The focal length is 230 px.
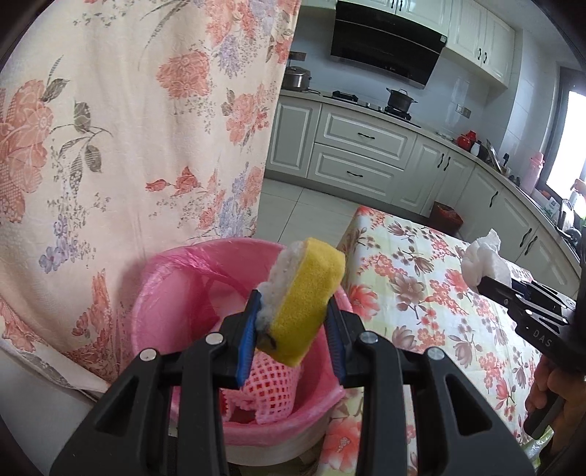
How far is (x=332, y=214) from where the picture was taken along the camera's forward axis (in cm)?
164.2

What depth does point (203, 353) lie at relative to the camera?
6.6cm

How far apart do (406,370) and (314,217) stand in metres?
1.537

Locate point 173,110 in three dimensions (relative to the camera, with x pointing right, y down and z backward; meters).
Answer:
(-0.145, -0.161, -0.216)

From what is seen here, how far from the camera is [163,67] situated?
0.546ft

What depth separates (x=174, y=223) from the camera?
1.016 feet

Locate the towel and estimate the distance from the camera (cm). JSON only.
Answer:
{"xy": [484, 264], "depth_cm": 15.4}

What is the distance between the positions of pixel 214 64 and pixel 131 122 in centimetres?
15.3

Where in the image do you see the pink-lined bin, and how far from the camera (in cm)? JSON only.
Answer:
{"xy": [175, 277], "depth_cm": 25.4}

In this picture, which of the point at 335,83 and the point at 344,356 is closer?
the point at 344,356

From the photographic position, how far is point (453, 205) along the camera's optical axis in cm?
156.6

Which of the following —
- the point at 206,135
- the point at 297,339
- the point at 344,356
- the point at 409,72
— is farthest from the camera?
the point at 409,72

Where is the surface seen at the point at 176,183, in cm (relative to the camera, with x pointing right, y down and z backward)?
(-16.2, -8.1, -28.3)

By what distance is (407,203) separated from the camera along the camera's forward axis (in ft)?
5.548

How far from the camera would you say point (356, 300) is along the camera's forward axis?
34.0 centimetres

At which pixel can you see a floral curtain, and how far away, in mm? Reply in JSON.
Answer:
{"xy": [128, 128], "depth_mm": 169}

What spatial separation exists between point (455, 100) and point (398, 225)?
2.041 metres

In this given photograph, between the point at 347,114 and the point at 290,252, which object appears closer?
the point at 290,252

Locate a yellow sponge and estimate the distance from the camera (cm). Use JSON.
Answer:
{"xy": [306, 300], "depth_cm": 10.0}

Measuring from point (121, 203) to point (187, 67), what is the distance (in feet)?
0.587

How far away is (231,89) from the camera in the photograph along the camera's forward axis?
0.326 m
